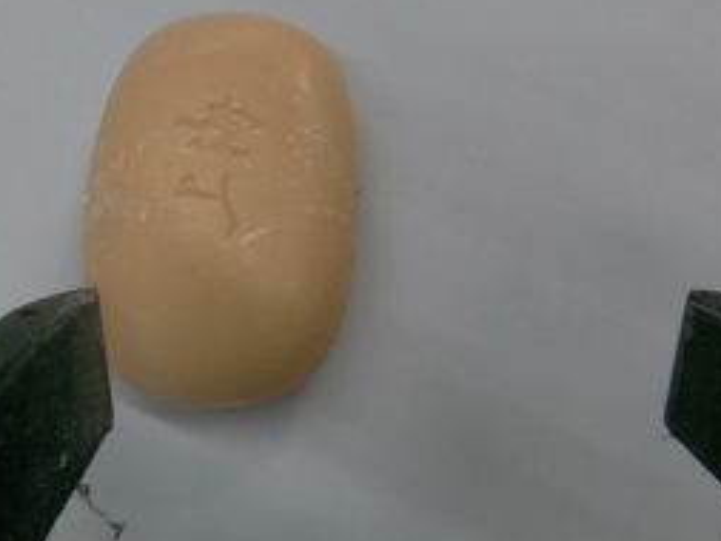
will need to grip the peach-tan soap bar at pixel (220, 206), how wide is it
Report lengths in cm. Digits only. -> 5.4
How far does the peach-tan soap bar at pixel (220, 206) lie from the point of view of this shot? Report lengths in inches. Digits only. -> 4.7
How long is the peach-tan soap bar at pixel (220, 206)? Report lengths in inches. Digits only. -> 3.3
